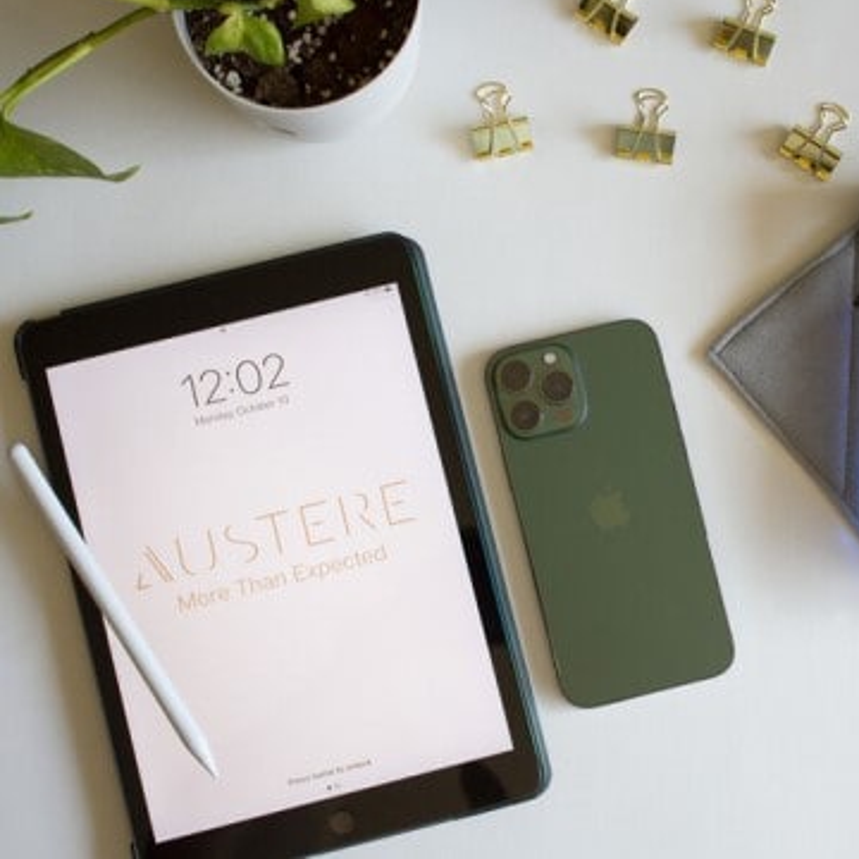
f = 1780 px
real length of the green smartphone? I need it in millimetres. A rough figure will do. 159
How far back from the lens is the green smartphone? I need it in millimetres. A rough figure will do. 779
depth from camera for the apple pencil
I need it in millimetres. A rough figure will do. 744
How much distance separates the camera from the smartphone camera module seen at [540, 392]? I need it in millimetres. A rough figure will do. 777
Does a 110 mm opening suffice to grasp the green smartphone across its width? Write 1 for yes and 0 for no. 1
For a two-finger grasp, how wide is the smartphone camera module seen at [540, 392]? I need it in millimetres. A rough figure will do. 44
